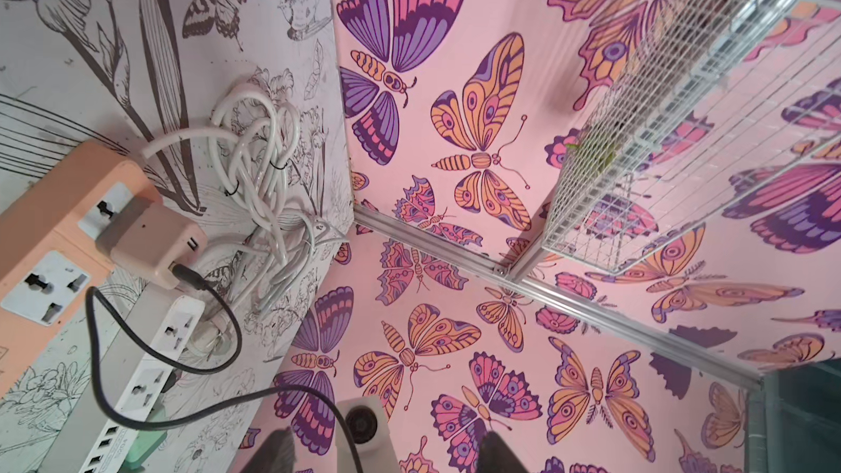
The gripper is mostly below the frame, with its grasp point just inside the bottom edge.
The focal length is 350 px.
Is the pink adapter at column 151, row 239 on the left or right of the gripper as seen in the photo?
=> Left
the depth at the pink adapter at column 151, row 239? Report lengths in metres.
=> 0.215 m
